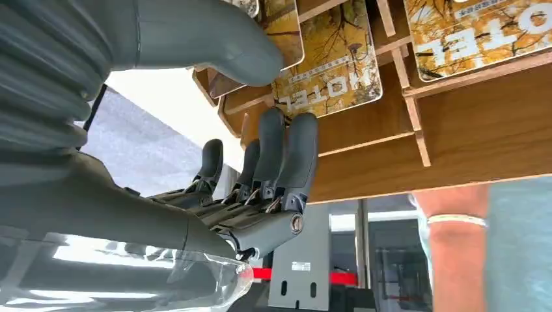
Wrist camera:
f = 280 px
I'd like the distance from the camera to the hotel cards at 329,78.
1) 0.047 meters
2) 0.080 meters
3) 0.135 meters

3)

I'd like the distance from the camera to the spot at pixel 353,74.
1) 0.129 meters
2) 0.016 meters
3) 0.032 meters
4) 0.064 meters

1)

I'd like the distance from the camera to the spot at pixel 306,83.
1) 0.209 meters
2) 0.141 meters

2)

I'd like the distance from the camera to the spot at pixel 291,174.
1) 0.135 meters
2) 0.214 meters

1)

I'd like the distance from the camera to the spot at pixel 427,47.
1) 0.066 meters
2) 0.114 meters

2)

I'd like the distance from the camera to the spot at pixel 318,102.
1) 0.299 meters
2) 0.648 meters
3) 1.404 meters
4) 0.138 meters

4)

